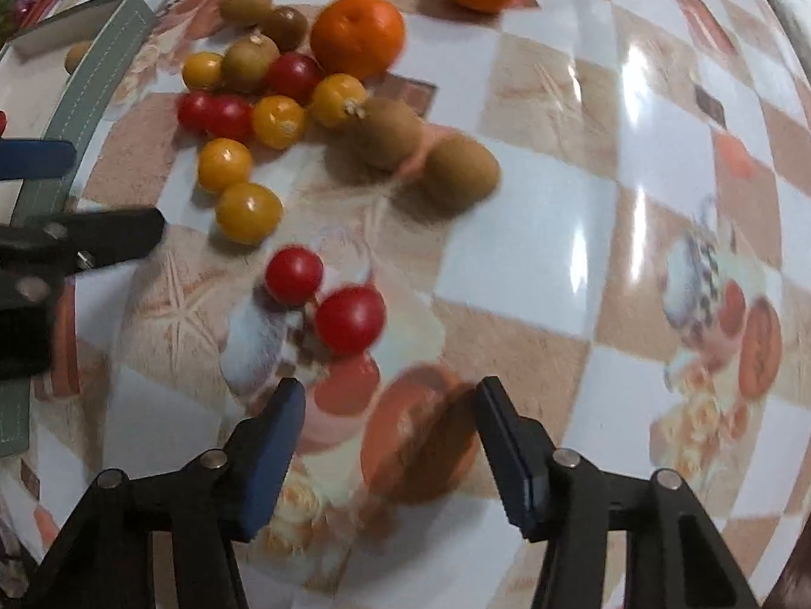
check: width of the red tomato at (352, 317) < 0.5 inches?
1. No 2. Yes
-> 1
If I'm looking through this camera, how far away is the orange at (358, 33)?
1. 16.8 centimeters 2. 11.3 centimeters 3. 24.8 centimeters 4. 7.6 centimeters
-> 2
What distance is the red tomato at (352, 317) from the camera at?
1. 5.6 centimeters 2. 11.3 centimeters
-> 2
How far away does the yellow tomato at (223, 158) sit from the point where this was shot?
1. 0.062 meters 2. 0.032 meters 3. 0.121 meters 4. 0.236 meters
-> 3
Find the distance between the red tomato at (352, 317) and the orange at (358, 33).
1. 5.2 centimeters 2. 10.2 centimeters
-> 2
